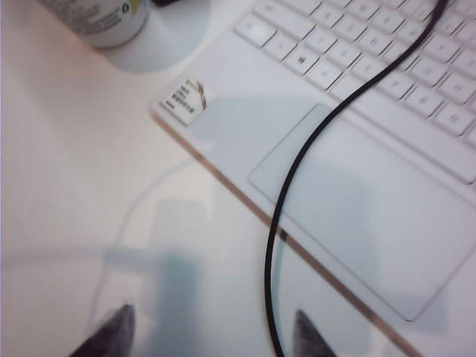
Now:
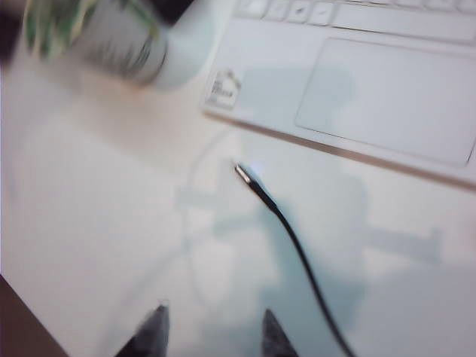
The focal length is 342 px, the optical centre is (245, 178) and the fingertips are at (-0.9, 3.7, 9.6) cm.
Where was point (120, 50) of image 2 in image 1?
[83, 0]
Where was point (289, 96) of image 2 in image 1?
[254, 145]
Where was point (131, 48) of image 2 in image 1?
[100, 3]
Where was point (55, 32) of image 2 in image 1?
out of view
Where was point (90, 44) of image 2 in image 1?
out of view
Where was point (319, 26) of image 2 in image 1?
[316, 87]
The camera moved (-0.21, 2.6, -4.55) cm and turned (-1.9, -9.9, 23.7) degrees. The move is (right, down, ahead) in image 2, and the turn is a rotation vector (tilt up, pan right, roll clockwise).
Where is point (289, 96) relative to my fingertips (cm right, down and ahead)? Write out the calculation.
Same point in image 1: (254, 145)
Lens distortion: small
Corrected for the turn = (254, 145) rotated by (1.9, 9.9, -23.7) degrees = (296, 120)
Parallax in y = 120 - 96 = 24 px
Pixels from centre = 120 - 178 = -58 px
Depth = (focal length × move down - pixels from centre × move ahead) / parallax = (342 × 2.6 - (-58) × (-4.55)) / 24 = (889.2 - 263.9) / 24 = 625.3 / 24 = 26.1 cm
Right of the camera = (x - centre x) × depth / focal length = (289 - 245) × 26.1 / 342 = 3.4 cm
Down from the camera = (y - centre y) × depth / focal length = (96 - 178) × 26.1 / 342 = -6.3 cm
From the fingertips = (right, down, depth) - fingertips = (3.4, -6.3, 26.1) - (-0.9, 3.7, 9.6) = (4.3, -10.0, 16.5) cm
Between the fingers? no
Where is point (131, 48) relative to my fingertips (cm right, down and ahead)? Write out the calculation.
Same point in image 1: (100, 3)
Lens distortion: small
Corrected for the turn = (100, 3) rotated by (1.9, 9.9, -23.7) degrees = (107, 60)
Parallax in x = 107 - 131 = -24 px
Pixels from centre = 107 - 245 = -138 px
Depth = (focal length × move right - pixels from centre × move ahead) / parallax = (342 × (-0.21) - (-138) × (-4.55)) / (-24) = (-71.82 - 627.9) / (-24) = -699.72 / (-24) = 29.2 cm
Right of the camera = (x - centre x) × depth / focal length = (131 - 245) × 29.2 / 342 = -9.7 cm
Down from the camera = (y - centre y) × depth / focal length = (48 - 178) × 29.2 / 342 = -11.1 cm
From the fingertips = (right, down, depth) - fingertips = (-9.7, -11.1, 29.2) - (-0.9, 3.7, 9.6) = (-8.8, -14.8, 19.6) cm
Between the fingers? no
